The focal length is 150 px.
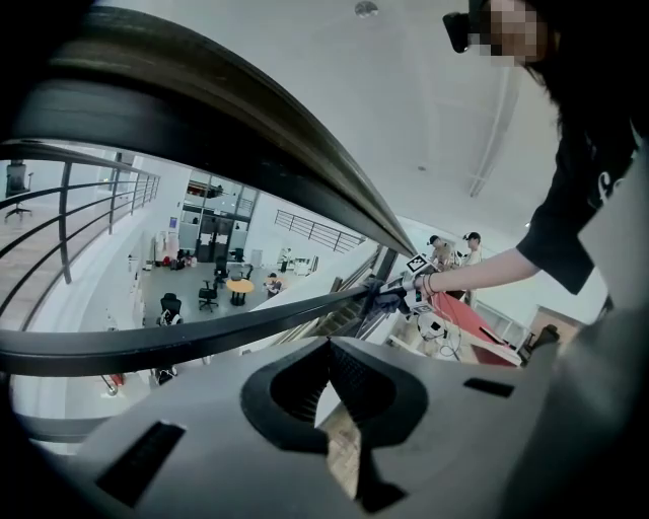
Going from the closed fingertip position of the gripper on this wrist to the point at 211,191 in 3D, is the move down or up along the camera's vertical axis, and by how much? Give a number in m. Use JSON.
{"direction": "up", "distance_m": 3.446}

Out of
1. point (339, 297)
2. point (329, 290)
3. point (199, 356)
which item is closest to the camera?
point (199, 356)

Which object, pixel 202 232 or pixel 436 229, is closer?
pixel 436 229

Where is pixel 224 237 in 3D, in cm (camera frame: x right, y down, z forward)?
(-555.2, -121.3, 731.2)

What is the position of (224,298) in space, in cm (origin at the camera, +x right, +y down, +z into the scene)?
(-403.2, 150.7, 525.0)

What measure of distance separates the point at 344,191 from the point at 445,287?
400 millimetres

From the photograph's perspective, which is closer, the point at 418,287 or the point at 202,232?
the point at 418,287

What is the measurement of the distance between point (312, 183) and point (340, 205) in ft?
0.212

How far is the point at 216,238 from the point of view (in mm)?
6980

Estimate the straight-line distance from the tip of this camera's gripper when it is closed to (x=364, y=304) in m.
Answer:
0.456

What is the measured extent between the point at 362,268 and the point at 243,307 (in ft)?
15.223

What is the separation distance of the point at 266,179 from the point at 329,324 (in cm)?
426.5

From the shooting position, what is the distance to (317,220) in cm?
732.3

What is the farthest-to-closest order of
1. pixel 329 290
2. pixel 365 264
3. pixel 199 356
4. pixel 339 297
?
pixel 365 264 → pixel 329 290 → pixel 339 297 → pixel 199 356

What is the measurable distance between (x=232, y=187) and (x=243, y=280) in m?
5.026

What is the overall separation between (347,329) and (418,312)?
0.300 metres

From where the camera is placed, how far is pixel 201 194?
572.4 cm

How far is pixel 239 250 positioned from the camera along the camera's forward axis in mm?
8104

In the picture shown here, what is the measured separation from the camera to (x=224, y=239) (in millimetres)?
7332

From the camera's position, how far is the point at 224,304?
496.6cm

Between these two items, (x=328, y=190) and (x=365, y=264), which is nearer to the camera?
(x=328, y=190)

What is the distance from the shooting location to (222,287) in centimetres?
579.0

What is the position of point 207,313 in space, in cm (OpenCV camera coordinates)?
(-399.3, 178.5, 417.0)

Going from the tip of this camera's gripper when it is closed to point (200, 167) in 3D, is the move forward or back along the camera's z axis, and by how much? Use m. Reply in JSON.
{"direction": "back", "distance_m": 0.026}

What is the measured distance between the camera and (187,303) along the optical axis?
13.298ft

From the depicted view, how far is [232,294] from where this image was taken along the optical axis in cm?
542.0

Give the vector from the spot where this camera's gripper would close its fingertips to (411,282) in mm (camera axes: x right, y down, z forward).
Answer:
(238, 12, 306)
